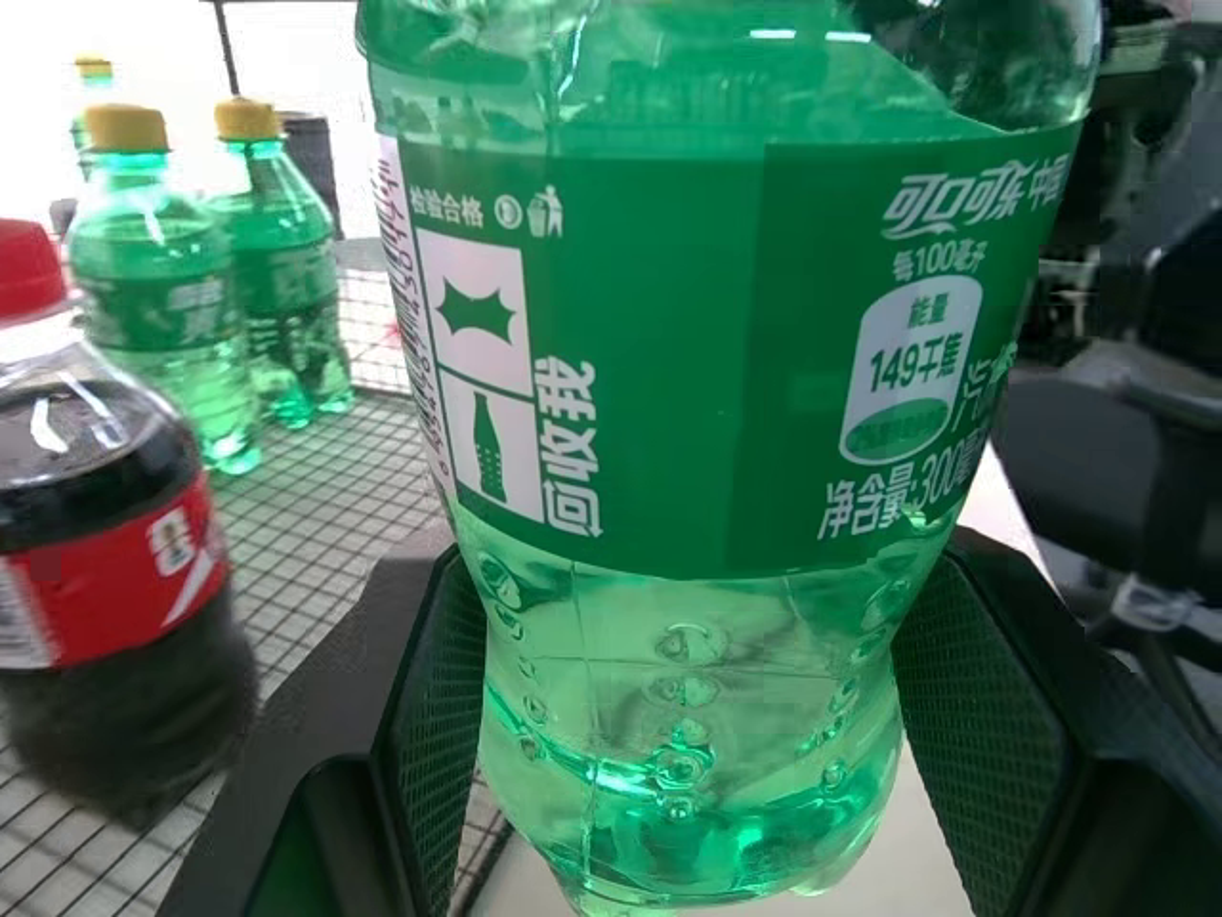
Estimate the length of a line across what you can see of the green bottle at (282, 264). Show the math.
Physical span ≈ 15.6 cm
Edge pixels: (242, 98), (319, 410)
Apparent span = √((319 - 242)² + (410 - 98)²) = 321 px
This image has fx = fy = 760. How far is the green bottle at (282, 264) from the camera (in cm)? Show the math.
Depth = focal length × physical span / apparent span = 760 × 15.6 / 321 = 36.9 cm
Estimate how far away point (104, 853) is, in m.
0.206
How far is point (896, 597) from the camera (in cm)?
7.1
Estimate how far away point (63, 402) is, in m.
0.170
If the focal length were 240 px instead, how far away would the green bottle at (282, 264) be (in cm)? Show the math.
Depth = focal length × physical span / apparent span = 240 × 15.6 / 321 = 11.7 cm
